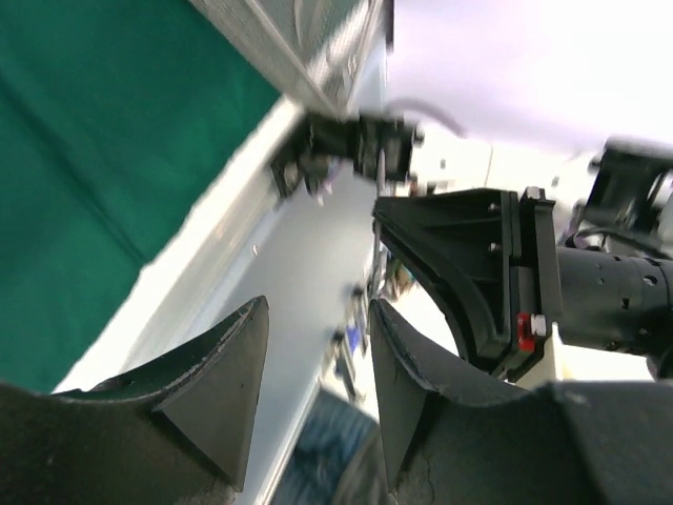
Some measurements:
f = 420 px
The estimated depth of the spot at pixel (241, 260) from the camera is 47.7 cm.
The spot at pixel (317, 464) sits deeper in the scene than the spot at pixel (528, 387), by 80.7 cm.
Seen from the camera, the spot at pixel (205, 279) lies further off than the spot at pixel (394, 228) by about 16.1 cm.
